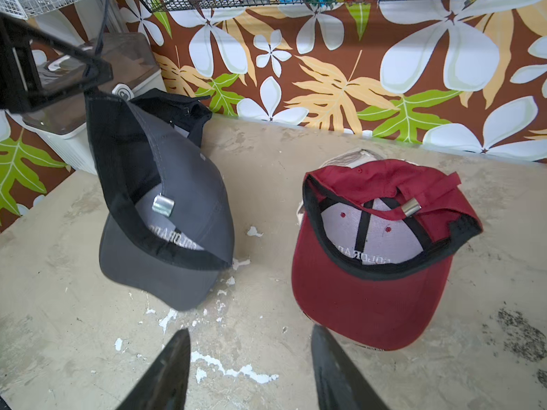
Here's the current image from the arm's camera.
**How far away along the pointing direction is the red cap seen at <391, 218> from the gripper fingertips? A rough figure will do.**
Around 23 centimetres.

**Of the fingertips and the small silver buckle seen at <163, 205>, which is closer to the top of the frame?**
The small silver buckle seen at <163, 205>.

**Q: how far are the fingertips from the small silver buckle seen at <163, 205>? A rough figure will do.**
Around 20 centimetres.

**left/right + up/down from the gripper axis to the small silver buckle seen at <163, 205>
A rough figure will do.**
10 centimetres left and 3 centimetres down.

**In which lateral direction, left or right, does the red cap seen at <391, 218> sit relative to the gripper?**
Right.

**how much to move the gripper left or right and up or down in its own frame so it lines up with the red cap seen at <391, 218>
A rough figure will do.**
20 centimetres right and 7 centimetres down.

